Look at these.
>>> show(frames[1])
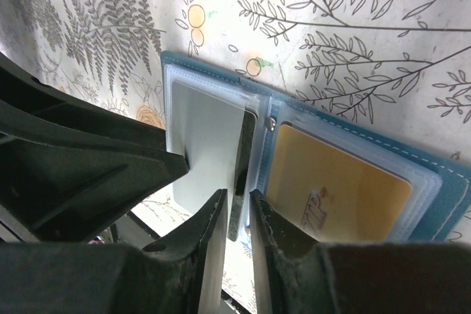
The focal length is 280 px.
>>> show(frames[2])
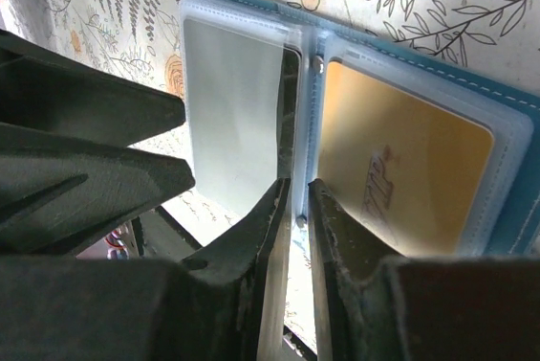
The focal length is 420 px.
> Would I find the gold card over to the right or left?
Right.
